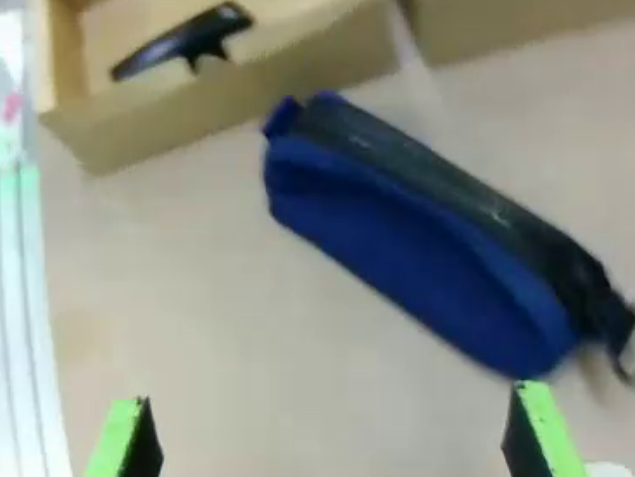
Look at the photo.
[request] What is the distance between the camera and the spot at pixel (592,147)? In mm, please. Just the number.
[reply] 397
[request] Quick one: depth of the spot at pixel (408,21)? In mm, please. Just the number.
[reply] 429
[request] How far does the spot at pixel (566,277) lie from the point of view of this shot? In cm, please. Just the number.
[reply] 28.7
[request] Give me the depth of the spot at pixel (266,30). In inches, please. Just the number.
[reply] 14.8
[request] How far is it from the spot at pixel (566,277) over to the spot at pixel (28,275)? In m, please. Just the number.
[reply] 0.511
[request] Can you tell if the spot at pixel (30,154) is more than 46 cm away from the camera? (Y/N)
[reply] Y
